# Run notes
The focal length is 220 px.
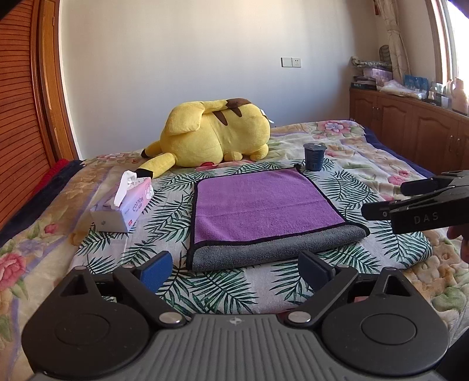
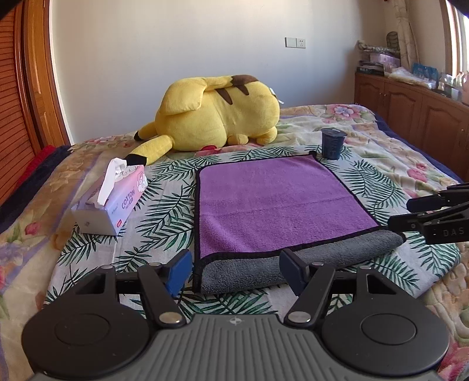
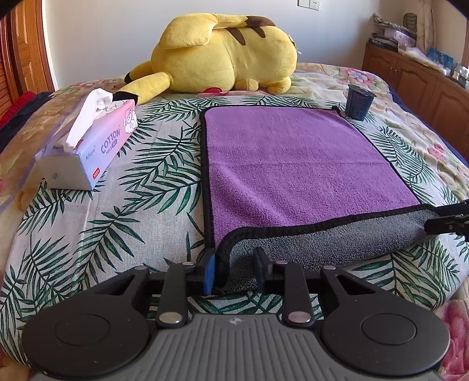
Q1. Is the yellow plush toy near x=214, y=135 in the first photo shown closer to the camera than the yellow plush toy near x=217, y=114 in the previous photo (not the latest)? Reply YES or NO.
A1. NO

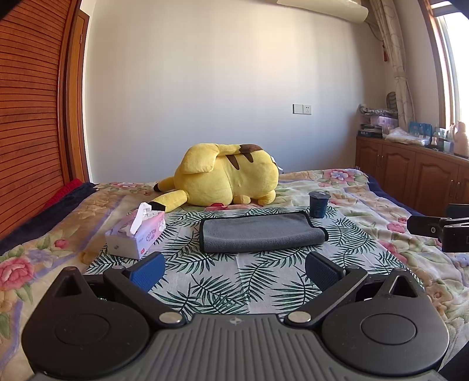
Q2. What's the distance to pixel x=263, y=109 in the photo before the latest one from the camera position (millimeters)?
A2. ~363 mm

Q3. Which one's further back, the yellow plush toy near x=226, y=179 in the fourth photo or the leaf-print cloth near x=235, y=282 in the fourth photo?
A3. the yellow plush toy

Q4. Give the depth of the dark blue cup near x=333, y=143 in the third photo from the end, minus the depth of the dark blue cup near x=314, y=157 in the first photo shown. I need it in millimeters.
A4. -86 mm

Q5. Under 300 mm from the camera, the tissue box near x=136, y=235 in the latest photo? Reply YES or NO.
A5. NO

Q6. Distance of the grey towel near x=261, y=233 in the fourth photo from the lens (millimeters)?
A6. ~512 mm

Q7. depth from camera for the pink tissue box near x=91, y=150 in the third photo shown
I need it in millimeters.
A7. ~196 mm

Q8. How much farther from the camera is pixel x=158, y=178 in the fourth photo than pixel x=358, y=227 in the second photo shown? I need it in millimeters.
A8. 1463 mm

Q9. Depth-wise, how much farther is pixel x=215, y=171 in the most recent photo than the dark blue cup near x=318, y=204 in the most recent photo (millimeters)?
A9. ~139 mm

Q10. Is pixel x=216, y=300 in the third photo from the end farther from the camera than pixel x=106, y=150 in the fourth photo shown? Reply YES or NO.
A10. NO

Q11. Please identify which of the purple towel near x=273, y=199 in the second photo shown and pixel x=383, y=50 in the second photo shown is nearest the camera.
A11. the purple towel near x=273, y=199 in the second photo shown

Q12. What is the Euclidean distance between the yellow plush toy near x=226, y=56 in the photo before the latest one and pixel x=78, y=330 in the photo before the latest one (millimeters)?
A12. ~549 mm

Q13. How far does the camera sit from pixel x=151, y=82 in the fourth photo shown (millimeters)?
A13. ~1470 mm

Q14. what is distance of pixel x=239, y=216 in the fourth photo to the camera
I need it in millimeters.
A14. ~633 mm

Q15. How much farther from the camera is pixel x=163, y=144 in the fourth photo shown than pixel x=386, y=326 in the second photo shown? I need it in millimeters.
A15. 1616 mm

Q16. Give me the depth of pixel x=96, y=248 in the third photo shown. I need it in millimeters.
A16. ~161 mm

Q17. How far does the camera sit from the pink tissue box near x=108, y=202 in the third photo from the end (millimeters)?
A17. ~294 mm

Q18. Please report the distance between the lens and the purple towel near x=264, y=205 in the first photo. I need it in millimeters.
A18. ~434 mm

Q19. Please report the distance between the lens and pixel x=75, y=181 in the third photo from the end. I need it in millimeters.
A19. ~479 mm

